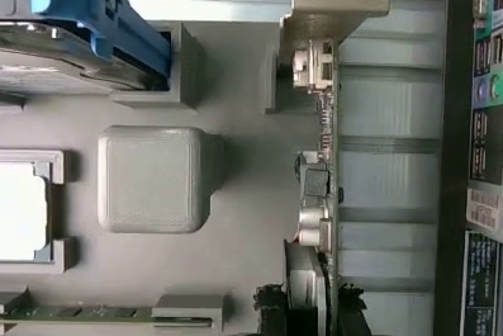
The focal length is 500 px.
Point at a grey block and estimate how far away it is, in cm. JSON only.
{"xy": [160, 174], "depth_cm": 13.1}
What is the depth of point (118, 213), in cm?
13.1
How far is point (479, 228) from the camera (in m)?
0.247
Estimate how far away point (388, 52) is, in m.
0.275
